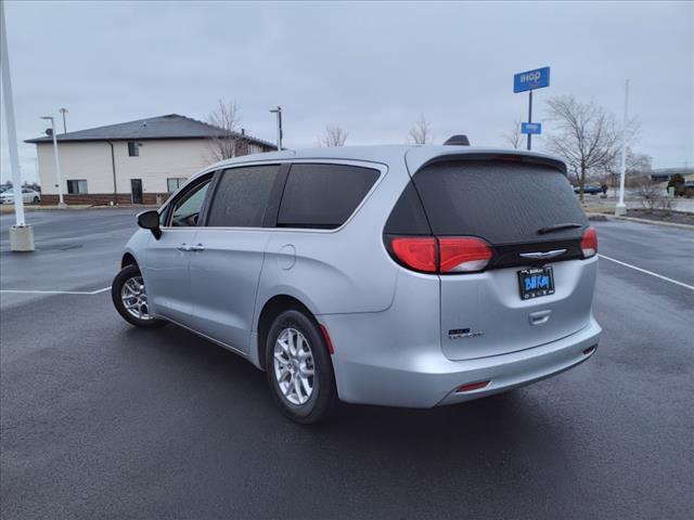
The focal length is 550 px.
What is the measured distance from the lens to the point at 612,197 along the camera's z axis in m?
59.9

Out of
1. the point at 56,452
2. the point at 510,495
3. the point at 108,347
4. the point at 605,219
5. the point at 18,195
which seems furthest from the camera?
the point at 605,219

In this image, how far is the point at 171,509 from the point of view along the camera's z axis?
2826 mm

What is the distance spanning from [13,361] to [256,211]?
301 centimetres

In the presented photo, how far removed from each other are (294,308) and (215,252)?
1107 millimetres

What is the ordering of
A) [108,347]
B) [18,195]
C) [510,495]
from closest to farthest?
[510,495] < [108,347] < [18,195]

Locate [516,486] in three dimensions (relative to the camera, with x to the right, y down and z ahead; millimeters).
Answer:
(930, 1245, 2996)

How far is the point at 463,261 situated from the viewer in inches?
119

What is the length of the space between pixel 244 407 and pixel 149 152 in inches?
1907

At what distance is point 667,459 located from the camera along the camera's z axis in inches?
128

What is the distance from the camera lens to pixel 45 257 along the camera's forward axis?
13586 millimetres

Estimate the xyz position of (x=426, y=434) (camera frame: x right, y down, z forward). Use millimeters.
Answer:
(529, 1162, 3629)

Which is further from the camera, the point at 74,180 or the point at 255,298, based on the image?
the point at 74,180

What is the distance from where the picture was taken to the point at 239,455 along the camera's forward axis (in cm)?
336

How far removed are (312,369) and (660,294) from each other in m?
6.83

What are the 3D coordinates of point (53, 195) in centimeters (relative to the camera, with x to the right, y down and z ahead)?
(-2712, -597, 5056)

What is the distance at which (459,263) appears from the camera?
3.02 metres

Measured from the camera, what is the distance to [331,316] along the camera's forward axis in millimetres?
3305

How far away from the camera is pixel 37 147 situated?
51.1 meters

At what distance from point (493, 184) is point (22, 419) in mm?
3664

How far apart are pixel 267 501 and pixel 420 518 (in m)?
0.80

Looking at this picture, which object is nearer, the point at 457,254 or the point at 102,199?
the point at 457,254

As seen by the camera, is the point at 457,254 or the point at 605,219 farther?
the point at 605,219
